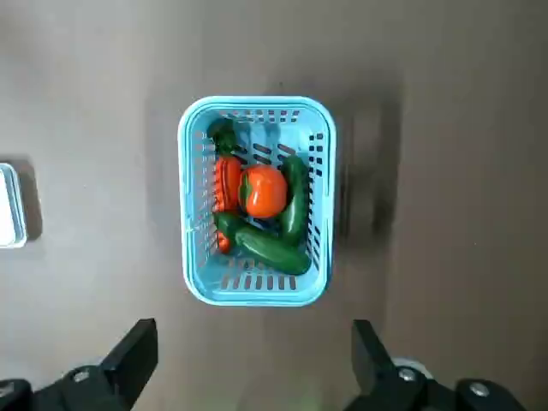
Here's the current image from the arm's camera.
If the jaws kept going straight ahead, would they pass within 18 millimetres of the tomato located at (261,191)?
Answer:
no
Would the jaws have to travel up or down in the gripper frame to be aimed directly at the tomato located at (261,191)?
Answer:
Up.
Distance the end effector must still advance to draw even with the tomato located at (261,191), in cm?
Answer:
34.8 centimetres.
